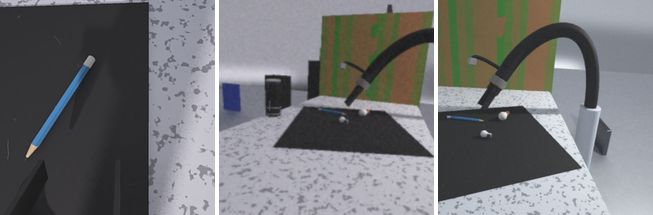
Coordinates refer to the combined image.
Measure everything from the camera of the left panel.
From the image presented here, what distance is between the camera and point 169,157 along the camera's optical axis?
162mm

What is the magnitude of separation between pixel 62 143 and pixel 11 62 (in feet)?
0.387

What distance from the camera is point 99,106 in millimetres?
181

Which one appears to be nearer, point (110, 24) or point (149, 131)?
point (149, 131)

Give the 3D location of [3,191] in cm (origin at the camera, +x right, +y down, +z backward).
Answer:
(-10.6, 8.6, -17.9)

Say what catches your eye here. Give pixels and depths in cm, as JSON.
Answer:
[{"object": "pencil", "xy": [60, 105], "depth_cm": 17.9}]

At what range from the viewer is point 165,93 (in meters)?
0.175

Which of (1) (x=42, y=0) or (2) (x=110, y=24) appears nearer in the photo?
(2) (x=110, y=24)

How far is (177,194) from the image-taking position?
0.154 meters

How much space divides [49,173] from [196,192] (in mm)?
147

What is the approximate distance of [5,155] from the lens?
0.611 ft

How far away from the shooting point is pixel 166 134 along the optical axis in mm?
166

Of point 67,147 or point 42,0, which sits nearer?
point 67,147

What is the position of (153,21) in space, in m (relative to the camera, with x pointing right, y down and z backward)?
(0.055, -0.103, -0.193)

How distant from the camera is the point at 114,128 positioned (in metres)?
0.174

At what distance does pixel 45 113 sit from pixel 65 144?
4.2 cm

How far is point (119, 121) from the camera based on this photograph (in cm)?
17.4
